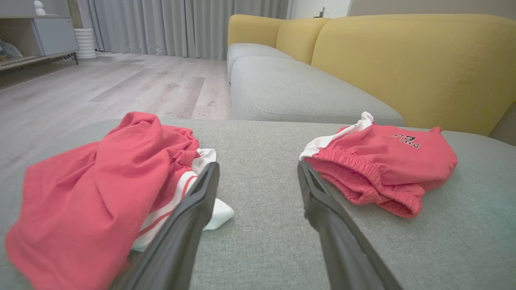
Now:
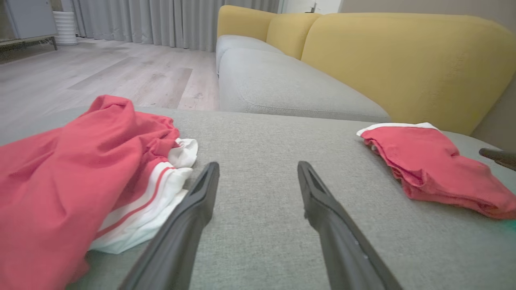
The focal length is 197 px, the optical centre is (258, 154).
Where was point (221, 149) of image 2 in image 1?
[237, 157]
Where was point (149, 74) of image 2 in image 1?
[164, 84]
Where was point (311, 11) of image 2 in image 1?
[320, 15]
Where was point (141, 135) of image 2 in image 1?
[168, 147]
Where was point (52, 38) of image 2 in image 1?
[74, 53]
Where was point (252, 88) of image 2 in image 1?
[264, 96]
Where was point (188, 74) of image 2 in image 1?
[201, 82]
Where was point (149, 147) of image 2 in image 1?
[175, 158]
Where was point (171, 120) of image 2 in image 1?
[191, 131]
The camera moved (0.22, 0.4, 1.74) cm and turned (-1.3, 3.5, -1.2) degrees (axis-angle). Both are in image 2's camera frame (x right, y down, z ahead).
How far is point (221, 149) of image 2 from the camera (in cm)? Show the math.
Same point in image 1: (237, 157)
Lens distortion: small
With the camera's turn undone = (237, 157) rotated by (1.3, -3.5, 1.2) degrees = (225, 152)
Shift in x = 225 - 221 = 4 px, too small to triangulate
Depth ≈ 25.0 cm
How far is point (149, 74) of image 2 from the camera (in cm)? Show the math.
Same point in image 1: (164, 84)
Lens distortion: small
With the camera's turn undone = (164, 84) rotated by (1.3, -3.5, 1.2) degrees = (149, 74)
Shift in x = 149 - 149 = 0 px, too small to triangulate
Depth ≈ 170.8 cm
